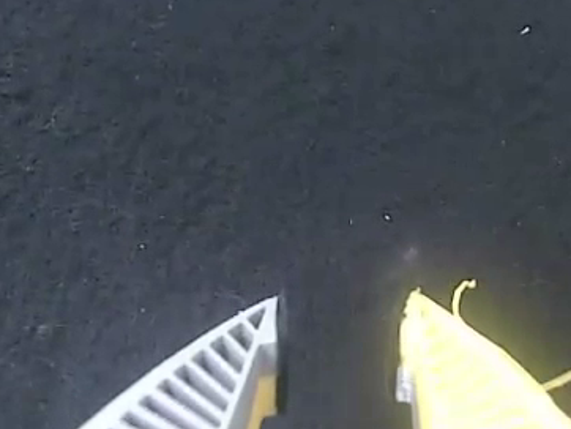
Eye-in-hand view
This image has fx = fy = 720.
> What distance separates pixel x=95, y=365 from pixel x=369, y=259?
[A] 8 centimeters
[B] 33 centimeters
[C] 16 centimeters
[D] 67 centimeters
[A] 8 centimeters
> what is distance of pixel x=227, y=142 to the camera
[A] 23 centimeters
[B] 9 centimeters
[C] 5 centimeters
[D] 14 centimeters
[A] 23 centimeters
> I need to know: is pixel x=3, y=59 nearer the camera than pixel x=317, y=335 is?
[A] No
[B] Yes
[A] No
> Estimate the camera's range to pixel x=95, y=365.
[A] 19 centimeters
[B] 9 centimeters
[A] 19 centimeters
